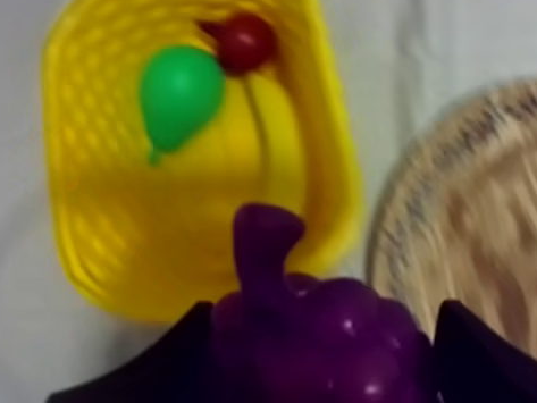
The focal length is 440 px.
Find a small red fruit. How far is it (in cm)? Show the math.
Location: (245, 41)
Edge pixels: (216, 51), (271, 26)
Size in pixels = sqrt((271 - 216)^2 + (51 - 26)^2) = 60 px
Actual size: about 4.9 cm
Depth = focal length * actual size / size in pixels = 440 * 4.9 / 60 = 35.9 cm
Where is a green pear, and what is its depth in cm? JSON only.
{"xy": [179, 89], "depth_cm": 31.9}
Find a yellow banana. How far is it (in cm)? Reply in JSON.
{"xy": [263, 135], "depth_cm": 35.4}
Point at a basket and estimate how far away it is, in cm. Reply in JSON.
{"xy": [196, 226], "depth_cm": 35.1}
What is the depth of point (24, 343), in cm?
37.9
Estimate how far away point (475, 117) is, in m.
0.36
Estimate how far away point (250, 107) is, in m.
0.36
